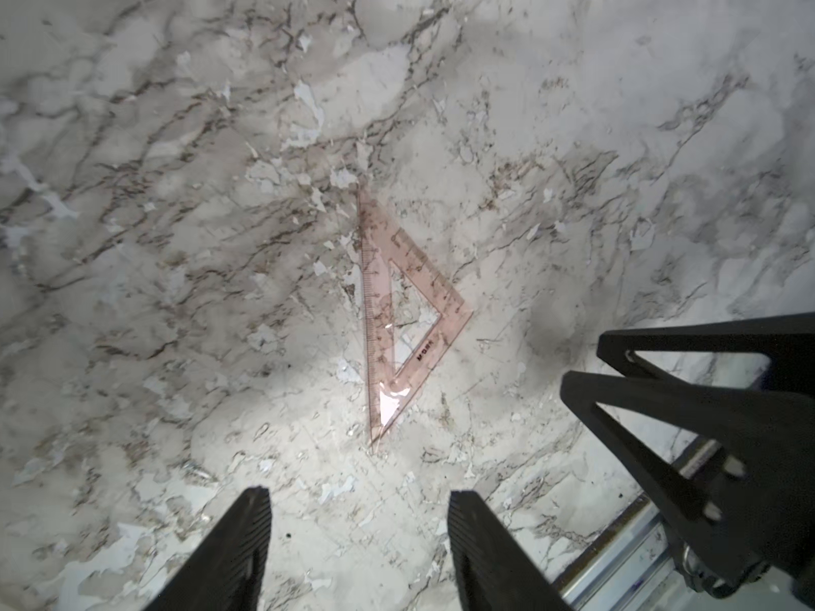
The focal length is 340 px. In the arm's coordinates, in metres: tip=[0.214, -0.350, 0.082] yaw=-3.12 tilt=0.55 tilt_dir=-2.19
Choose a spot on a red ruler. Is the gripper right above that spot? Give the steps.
Red ruler: at (389, 251)
Spot straight below the gripper: (306, 421)
Offset right in the picture ≈ 0.041 m
Offset up in the picture ≈ 0.075 m
Picture right, in the arm's axes = (cos(yaw), sin(yaw)) = (cos(-3.12), sin(-3.12)) = (-1.000, -0.022)
Picture up, in the arm's axes = (-sin(yaw), cos(yaw)) = (0.022, -1.000)
Move = offset right × picture right + offset up × picture up = 0.041 × (-1.000, -0.022) + 0.075 × (0.022, -1.000) = (-0.039, -0.076) m
New position = tip + move = (0.214, -0.350) + (-0.039, -0.076) = (0.175, -0.426) m
Distance to move = √((-0.039)² + (-0.076)²) = 0.085 m
Lined up (within 0.02 m)? 0.085 ≥ 0.02, so no
